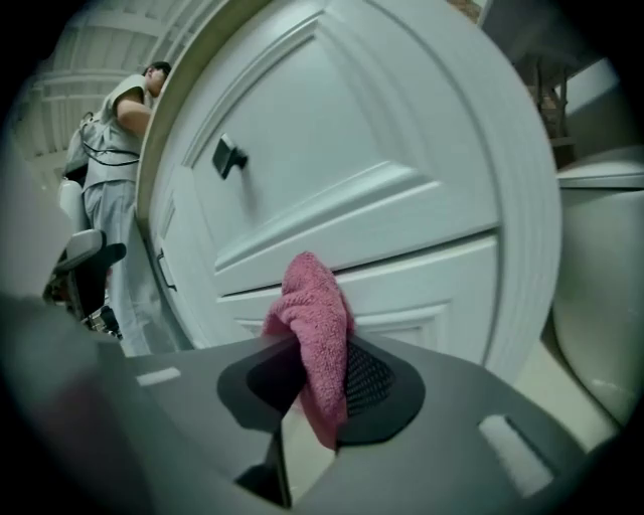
Query: For the surface at [310, 260] and the surface at [445, 263], whose distance to the camera is larger?
a: the surface at [445, 263]
b: the surface at [310, 260]
Result: b
Query: How far off is the pink cloth at [318, 322] from whoever took this picture?
a: 8 cm
b: 17 cm
Result: a
Query: Which is at a greater distance from the camera, the surface at [319, 259] or the surface at [257, 292]?
a: the surface at [319, 259]
b: the surface at [257, 292]
Result: b
